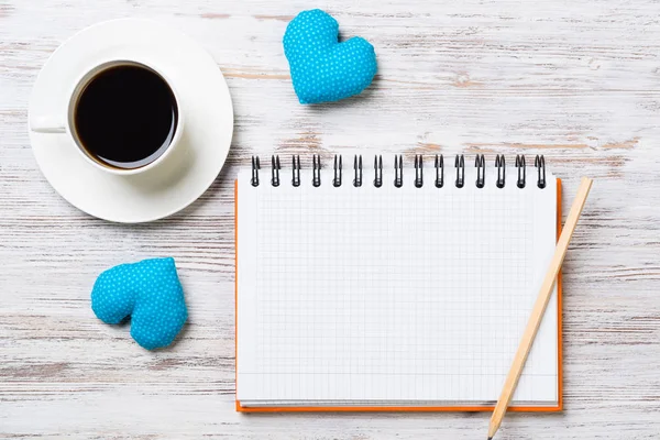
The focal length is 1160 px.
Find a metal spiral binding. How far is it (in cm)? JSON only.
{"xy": [399, 172], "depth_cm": 76.1}
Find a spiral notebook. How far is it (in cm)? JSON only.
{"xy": [394, 283], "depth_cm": 76.3}
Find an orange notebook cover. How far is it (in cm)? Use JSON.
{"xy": [399, 407], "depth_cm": 76.6}
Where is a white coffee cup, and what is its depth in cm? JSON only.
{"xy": [69, 114], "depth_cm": 71.3}
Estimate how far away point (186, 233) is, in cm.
77.0
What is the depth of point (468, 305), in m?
0.762
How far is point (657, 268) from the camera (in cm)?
77.2
